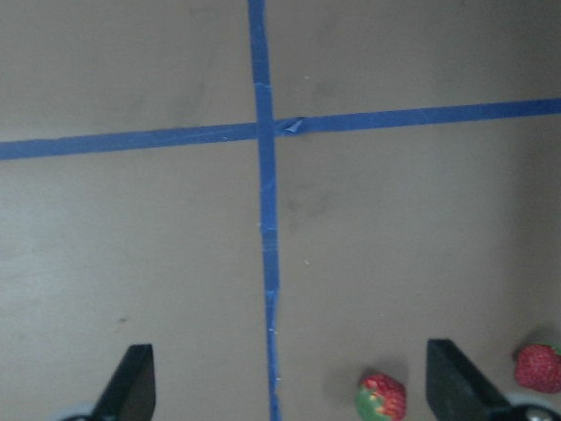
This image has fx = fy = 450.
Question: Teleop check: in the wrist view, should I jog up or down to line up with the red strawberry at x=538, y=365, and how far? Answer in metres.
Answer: 0.072 metres down.

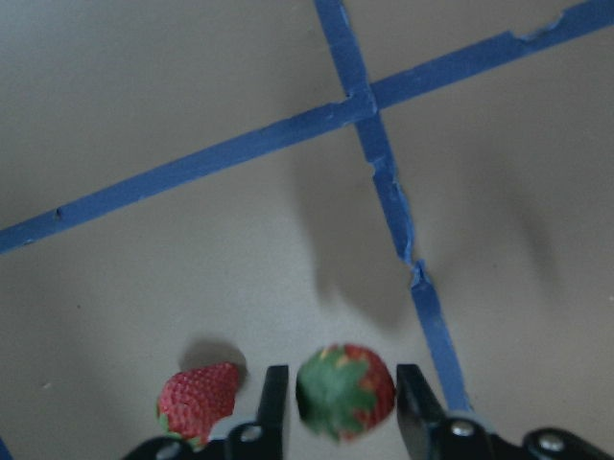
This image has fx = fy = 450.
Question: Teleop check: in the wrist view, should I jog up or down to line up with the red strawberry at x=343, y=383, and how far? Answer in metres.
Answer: 0.012 metres up.

